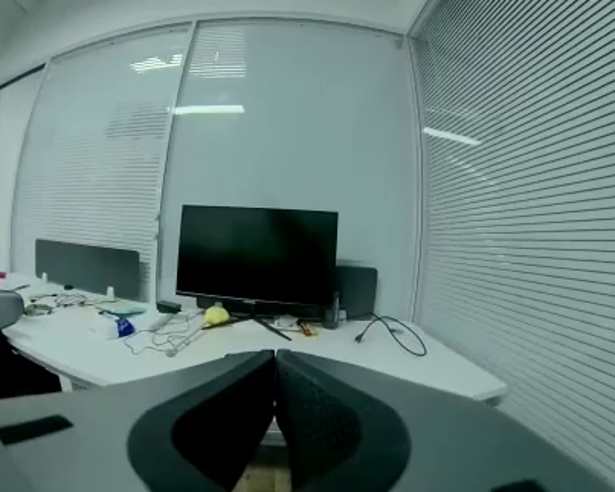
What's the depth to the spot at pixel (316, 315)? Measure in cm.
Around 97 centimeters.
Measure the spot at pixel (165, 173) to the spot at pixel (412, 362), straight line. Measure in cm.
Around 126 centimeters.
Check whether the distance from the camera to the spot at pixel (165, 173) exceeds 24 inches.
Yes.
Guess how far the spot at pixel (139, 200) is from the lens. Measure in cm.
Around 93 centimeters.
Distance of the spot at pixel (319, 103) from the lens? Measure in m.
Around 1.03 meters.
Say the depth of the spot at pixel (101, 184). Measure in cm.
Around 91 centimeters.
